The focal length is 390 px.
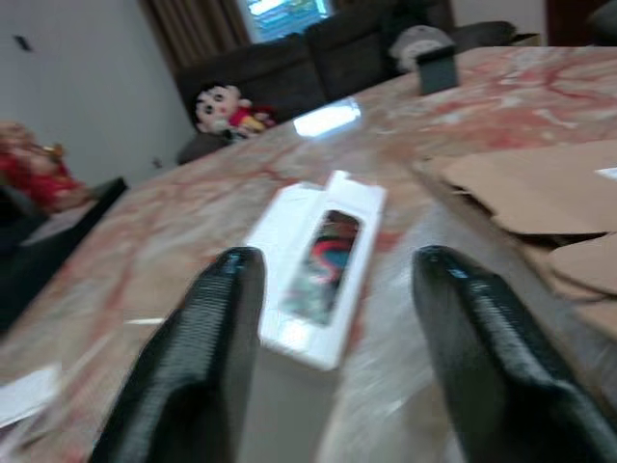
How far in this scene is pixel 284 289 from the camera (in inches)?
10.68

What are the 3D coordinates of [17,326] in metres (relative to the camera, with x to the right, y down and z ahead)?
(-0.357, 0.119, 0.470)

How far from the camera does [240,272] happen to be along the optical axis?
3.13 inches

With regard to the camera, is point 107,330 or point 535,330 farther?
point 107,330

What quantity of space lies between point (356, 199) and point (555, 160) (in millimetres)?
179

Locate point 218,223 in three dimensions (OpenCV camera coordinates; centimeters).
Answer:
(-12.3, -0.8, 52.0)

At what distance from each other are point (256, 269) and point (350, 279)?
8.17 inches

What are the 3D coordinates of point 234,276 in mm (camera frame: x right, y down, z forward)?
(-15, 9, 77)

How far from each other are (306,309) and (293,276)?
0.103ft

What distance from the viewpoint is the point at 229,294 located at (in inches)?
2.81

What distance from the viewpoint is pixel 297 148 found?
0.694 meters

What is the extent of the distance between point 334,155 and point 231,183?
0.179 meters

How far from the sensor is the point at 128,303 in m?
0.419

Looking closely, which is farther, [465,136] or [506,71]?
[506,71]

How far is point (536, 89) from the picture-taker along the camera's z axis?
52.7 centimetres

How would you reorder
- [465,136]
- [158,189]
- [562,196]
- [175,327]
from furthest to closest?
[158,189] > [465,136] > [562,196] > [175,327]

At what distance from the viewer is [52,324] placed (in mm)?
439

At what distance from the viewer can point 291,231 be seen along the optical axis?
341 mm

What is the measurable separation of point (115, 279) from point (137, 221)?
0.638 ft

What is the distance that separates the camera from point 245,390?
7.1 cm

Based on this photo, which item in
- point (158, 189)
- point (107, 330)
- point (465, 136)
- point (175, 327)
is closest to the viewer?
point (175, 327)

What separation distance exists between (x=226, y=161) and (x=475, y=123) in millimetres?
481

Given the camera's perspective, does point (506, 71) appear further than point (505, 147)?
Yes
